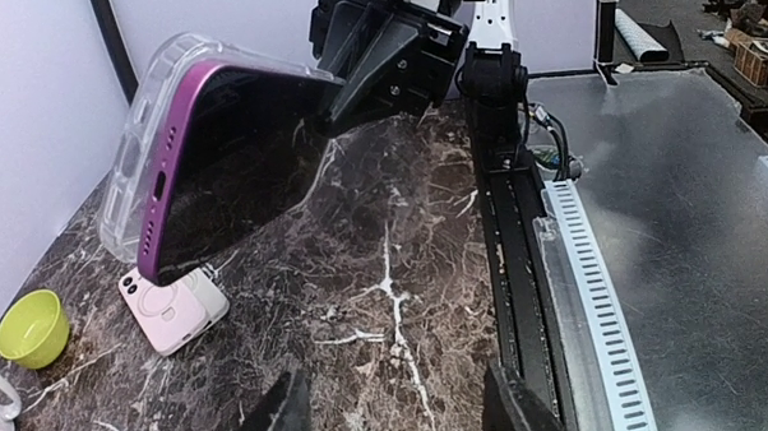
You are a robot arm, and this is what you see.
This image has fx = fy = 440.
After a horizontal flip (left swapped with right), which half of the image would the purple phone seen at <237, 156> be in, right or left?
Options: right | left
right
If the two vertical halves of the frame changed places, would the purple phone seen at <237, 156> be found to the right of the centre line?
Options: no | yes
yes
